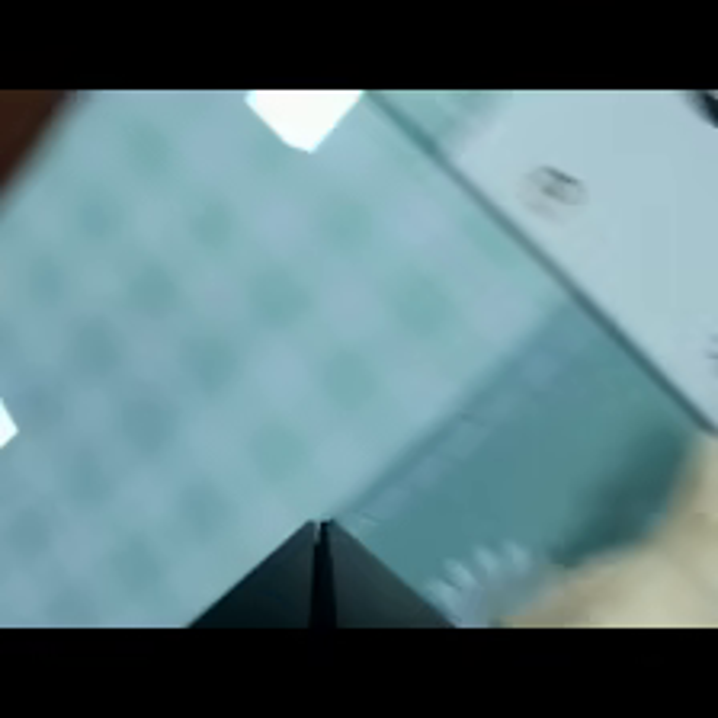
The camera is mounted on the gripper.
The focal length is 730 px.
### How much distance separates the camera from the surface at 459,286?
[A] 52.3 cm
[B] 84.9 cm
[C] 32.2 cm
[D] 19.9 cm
[A]

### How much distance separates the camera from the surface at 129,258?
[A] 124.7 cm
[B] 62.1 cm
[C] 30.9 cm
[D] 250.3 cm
[B]

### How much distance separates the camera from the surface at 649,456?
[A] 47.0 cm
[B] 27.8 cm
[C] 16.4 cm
[A]

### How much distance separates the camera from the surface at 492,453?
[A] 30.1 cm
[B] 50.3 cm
[B]

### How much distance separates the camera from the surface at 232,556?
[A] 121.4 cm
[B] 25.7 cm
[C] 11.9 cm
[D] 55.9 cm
[D]

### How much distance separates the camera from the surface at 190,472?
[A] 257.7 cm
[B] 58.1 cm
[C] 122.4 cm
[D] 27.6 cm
[B]

